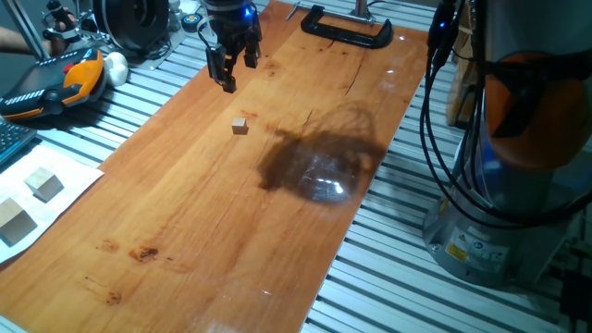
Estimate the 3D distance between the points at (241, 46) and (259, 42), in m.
0.062
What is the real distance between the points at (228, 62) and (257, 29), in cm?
10.2
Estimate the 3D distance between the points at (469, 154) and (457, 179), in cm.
4.5
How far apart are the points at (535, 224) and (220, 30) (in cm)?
60.0
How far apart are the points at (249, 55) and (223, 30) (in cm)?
12.7
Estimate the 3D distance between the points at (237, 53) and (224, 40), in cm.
3.9
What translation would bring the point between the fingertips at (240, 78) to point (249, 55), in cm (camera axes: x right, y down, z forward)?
1.6, -4.7, 0.5
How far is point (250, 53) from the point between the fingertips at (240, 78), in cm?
5.3
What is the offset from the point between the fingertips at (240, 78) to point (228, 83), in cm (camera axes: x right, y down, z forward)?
-1.7, 2.0, -4.6
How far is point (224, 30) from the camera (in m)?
0.729
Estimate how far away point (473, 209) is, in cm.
67.7
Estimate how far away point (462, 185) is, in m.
0.694
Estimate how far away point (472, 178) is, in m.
0.682
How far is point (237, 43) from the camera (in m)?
0.763
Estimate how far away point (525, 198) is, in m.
0.647
